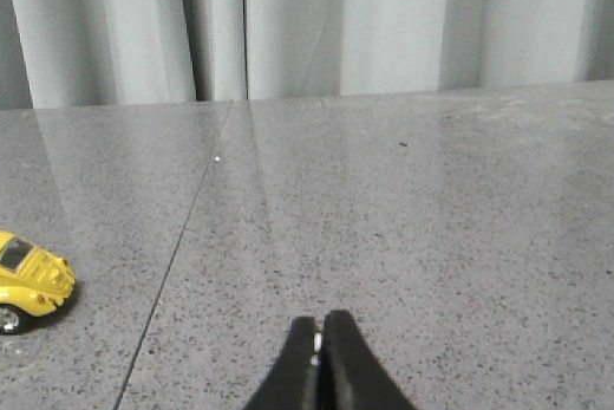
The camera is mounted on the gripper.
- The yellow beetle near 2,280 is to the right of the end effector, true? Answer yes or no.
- no
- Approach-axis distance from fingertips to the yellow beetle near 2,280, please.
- 0.144 m
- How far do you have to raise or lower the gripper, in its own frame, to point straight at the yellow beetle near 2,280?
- down by 0.061 m
